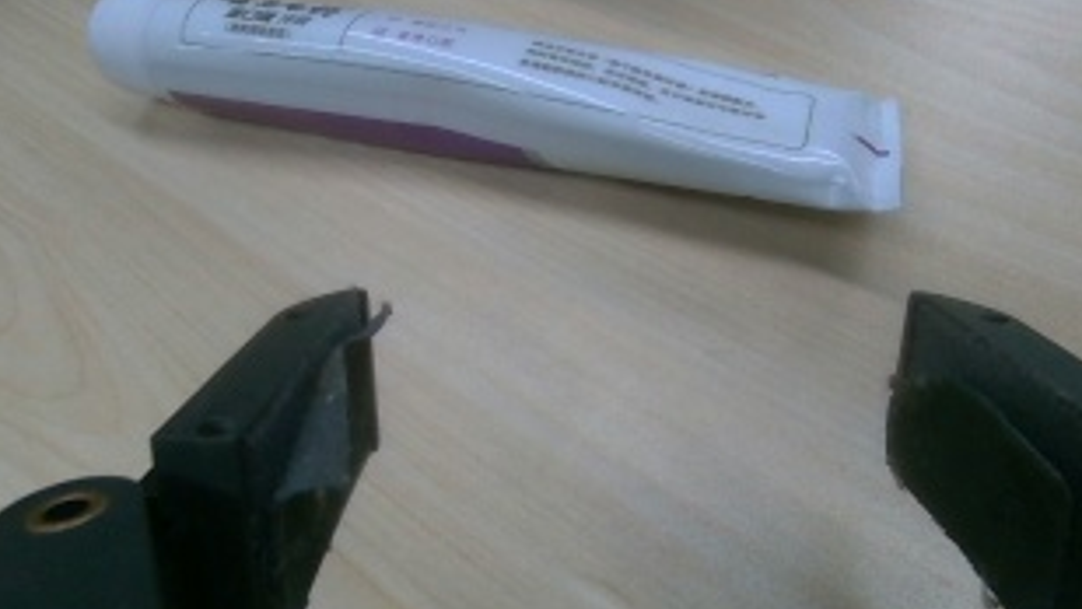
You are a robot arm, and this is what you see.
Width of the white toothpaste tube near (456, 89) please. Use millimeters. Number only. 29
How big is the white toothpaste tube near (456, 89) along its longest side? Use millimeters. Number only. 196
